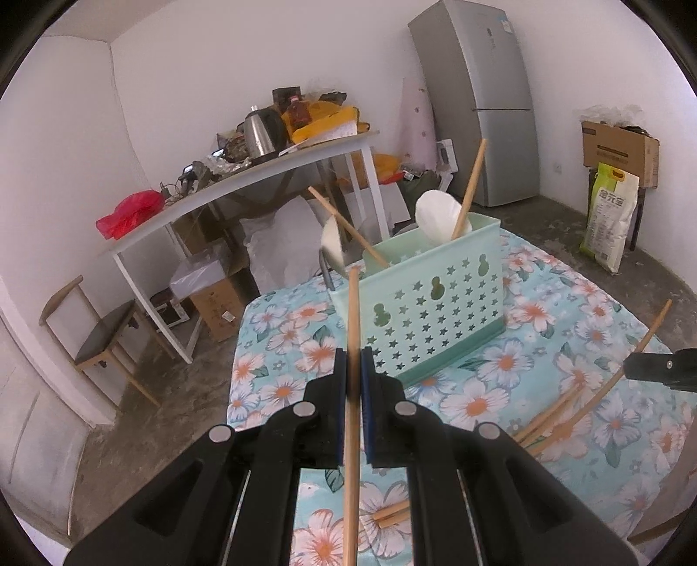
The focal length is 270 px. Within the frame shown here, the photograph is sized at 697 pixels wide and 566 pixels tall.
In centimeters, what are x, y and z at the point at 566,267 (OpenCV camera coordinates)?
(38.0, -4.5, 35.3)

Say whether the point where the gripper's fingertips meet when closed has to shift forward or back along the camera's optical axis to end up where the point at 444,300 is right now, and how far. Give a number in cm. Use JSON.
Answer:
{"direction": "forward", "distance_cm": 11.3}

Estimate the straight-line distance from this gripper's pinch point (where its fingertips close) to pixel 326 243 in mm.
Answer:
141

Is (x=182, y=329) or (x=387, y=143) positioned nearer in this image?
(x=182, y=329)

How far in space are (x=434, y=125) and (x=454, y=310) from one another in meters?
2.12

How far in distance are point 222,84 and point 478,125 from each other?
1862mm

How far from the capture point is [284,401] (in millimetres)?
288

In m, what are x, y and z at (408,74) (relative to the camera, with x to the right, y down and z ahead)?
(0.475, -1.738, 1.566)

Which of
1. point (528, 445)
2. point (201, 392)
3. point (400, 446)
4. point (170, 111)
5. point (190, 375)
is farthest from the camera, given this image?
point (170, 111)

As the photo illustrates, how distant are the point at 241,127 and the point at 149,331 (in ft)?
4.71

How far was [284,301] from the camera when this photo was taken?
469mm

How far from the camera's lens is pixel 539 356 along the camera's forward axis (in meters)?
0.23

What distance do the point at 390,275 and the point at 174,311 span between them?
169.2 centimetres

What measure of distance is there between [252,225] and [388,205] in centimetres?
84.7

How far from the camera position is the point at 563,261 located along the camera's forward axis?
1043mm

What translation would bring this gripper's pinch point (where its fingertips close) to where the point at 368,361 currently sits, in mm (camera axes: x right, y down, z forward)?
(8, -7, -24)

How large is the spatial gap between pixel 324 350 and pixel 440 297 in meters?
0.17

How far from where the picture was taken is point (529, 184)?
5.284ft

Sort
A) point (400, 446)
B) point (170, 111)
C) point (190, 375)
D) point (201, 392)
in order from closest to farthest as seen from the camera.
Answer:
point (400, 446), point (201, 392), point (190, 375), point (170, 111)

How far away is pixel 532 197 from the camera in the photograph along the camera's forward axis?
1701 millimetres

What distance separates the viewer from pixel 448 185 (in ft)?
6.20

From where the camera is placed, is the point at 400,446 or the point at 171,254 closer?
the point at 400,446

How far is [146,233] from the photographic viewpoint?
790 millimetres

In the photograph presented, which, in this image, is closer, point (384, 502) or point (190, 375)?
point (384, 502)

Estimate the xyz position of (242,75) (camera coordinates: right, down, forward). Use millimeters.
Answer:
(-793, -1624, 1384)

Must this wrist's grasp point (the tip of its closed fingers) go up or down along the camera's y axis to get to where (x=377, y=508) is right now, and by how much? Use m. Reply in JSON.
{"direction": "down", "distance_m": 0.143}

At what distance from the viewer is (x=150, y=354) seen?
1313 mm
